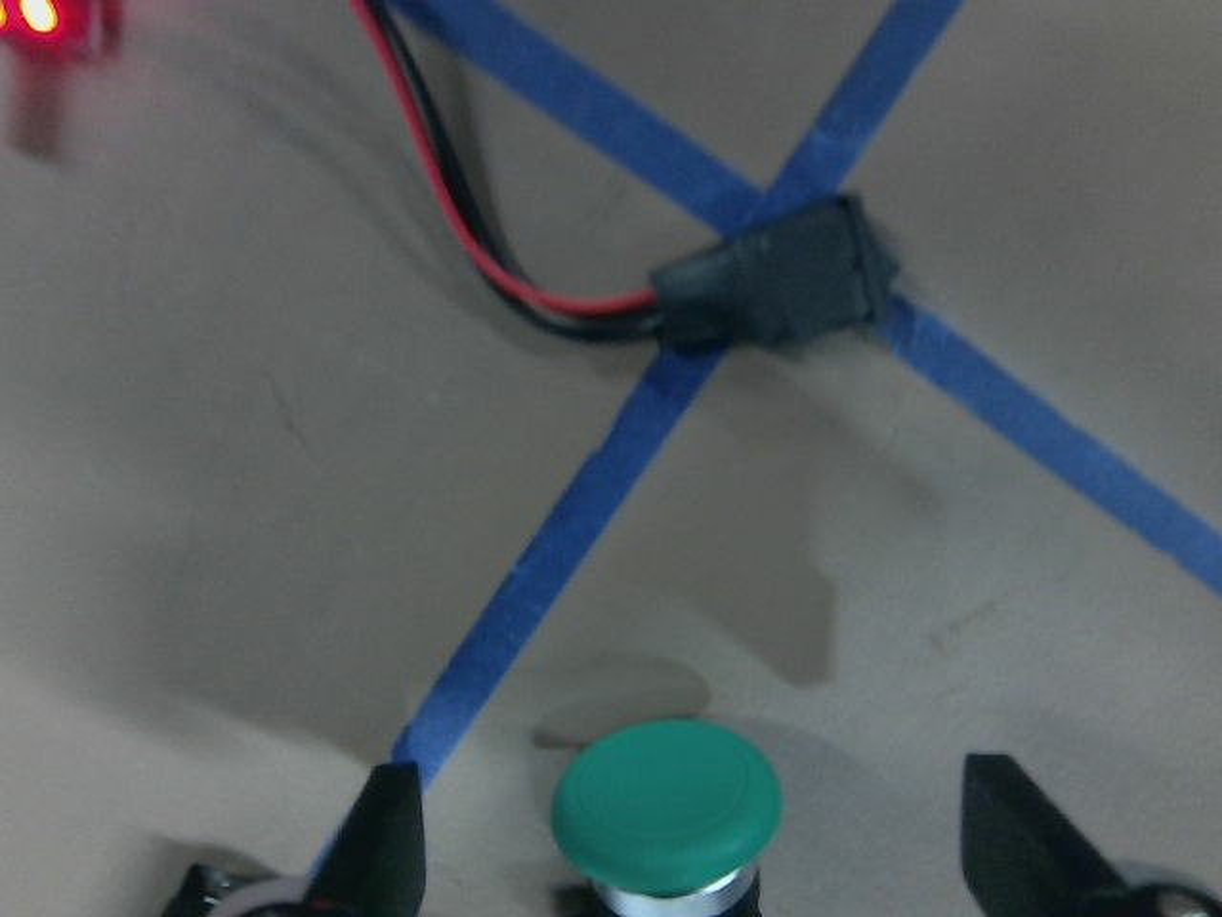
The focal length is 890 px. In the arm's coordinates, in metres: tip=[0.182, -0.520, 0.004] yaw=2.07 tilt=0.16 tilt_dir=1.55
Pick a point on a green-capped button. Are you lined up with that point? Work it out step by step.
Green-capped button: pixel (669, 803)
Going straight down, the gripper lands at: (684, 779)
Offset right in the image ≈ -0.005 m
Offset up in the image ≈ 0.003 m
Image right, in the arm's axes = (cos(yaw), sin(yaw)) = (cos(2.07), sin(2.07)) = (-0.479, 0.878)
Image up, in the arm's axes = (-sin(yaw), cos(yaw)) = (-0.878, -0.479)
Move = offset right * image right + offset up * image up = -0.005 * (-0.479, 0.878) + 0.003 * (-0.878, -0.479) = (0.000, -0.006) m
Target = tip + move = (0.182, -0.520) + (0.000, -0.006) = (0.182, -0.526) m
Distance to move = sqrt(0.000^2 + (-0.006)^2) = 0.006 m
Lined up (within 0.02 m)? 0.006 < 0.02, so yes
